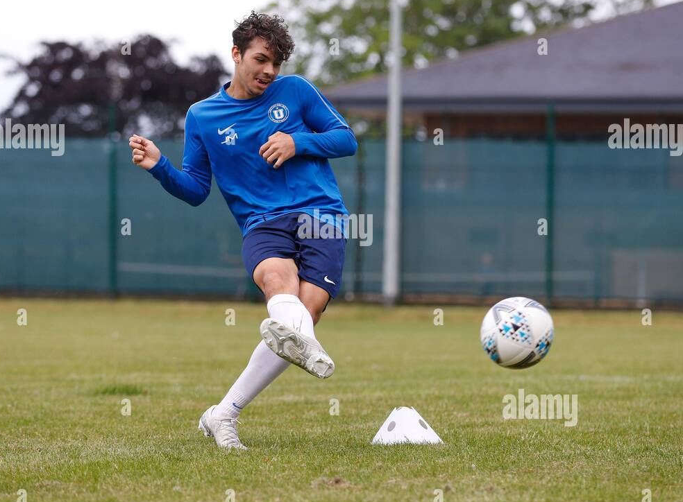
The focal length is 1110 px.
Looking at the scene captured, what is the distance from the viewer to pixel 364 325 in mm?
17009

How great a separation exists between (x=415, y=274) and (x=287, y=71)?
18.7 meters

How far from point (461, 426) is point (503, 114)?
2113cm

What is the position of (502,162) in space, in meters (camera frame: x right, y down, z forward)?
(2.91, -1.60, 20.16)

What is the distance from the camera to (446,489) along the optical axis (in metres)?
4.48

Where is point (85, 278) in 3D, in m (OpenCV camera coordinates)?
(-4.84, 0.52, 21.02)

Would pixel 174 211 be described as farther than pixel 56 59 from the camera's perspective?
No

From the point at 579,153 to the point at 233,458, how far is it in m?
15.8

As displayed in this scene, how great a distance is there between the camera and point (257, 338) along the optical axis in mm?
13939

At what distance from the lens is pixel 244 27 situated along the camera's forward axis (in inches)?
225

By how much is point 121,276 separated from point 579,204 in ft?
28.0

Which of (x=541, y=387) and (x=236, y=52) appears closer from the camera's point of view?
(x=236, y=52)

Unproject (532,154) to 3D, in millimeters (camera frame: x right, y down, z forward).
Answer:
(3443, -1750, 20175)

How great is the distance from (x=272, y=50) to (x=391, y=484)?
2327mm

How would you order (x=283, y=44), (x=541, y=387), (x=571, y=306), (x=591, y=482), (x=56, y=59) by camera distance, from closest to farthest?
(x=591, y=482) < (x=283, y=44) < (x=541, y=387) < (x=571, y=306) < (x=56, y=59)

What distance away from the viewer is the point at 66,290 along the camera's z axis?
21.1m

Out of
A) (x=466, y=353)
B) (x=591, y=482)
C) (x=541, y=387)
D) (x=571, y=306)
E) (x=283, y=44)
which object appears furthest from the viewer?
(x=571, y=306)

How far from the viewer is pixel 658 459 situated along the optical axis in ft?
17.5

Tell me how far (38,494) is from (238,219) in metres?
2.08

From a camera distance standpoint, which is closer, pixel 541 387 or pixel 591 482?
pixel 591 482

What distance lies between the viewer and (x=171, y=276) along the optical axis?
2079 centimetres

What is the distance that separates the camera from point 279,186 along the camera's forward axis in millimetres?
5900

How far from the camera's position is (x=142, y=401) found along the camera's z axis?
770 cm
